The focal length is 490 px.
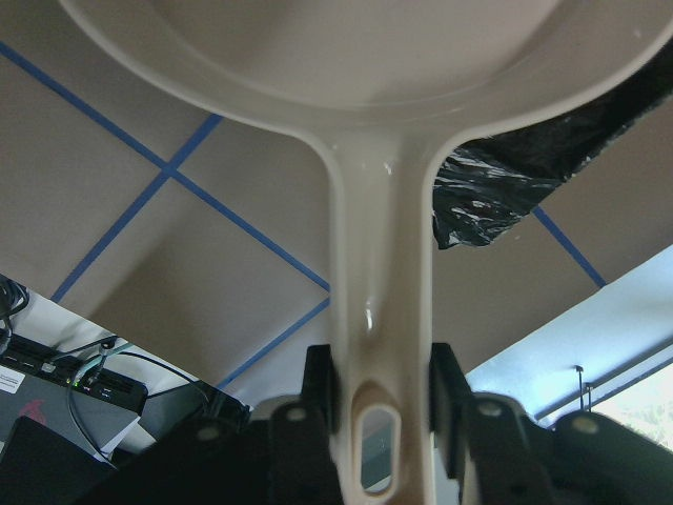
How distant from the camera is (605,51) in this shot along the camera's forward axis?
176 millimetres

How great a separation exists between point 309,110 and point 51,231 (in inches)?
17.66

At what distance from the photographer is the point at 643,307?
170.8cm

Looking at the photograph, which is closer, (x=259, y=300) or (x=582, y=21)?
(x=582, y=21)

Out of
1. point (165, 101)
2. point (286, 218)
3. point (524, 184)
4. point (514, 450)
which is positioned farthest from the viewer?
point (286, 218)

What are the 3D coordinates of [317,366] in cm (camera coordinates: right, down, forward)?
(-0.8, 3.3, 13.9)

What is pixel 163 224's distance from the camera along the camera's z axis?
1.724 feet

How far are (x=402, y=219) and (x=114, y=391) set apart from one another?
28.53 inches

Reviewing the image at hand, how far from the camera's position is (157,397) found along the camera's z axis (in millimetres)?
776

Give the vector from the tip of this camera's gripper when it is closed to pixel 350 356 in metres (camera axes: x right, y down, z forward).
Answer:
(-0.010, -0.006, -0.007)

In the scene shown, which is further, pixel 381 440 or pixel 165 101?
pixel 165 101

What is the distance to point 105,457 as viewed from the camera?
0.805 metres

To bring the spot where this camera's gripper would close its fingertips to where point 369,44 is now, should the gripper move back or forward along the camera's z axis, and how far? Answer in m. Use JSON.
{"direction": "forward", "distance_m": 0.041}

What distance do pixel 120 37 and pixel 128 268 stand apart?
0.443 m

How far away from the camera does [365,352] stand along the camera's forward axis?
6.08 inches

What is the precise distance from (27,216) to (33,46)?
17.9 cm

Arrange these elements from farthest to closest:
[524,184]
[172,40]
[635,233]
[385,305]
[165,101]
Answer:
[635,233] > [165,101] > [524,184] > [172,40] > [385,305]

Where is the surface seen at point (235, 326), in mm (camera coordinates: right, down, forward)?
(-138, 95, 617)

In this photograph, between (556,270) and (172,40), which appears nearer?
(172,40)

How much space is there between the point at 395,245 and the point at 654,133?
47.2 centimetres

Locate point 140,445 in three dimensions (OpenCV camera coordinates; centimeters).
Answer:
(-35.6, 33.8, 85.3)

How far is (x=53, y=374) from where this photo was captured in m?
0.700

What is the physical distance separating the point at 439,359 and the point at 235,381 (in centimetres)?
58.0

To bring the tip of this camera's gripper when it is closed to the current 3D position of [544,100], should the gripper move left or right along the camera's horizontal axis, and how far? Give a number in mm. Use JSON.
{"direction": "right", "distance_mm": 57}

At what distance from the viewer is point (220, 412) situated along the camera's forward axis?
2.449ft

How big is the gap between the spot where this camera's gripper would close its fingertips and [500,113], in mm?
97

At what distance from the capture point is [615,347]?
1.817m
